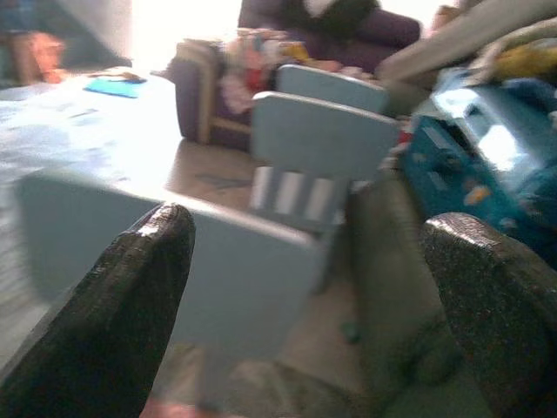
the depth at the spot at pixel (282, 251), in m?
about 0.41 metres
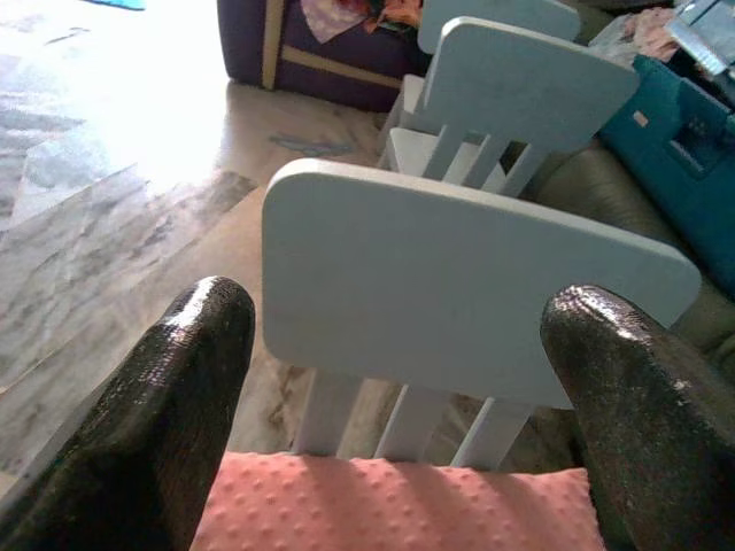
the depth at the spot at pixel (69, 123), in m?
about 1.28 metres
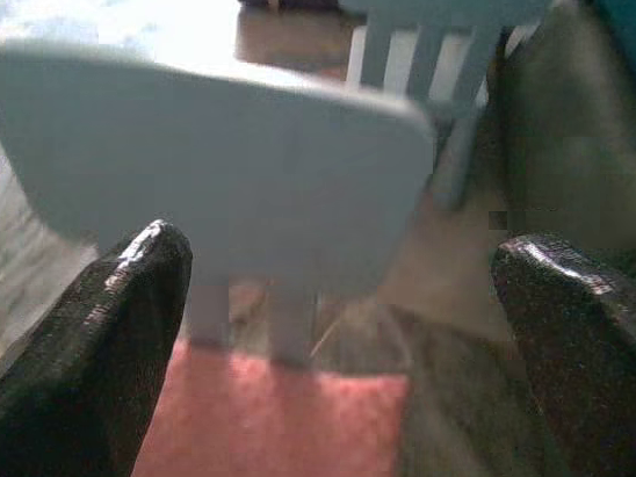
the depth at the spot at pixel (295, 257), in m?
about 0.40 metres
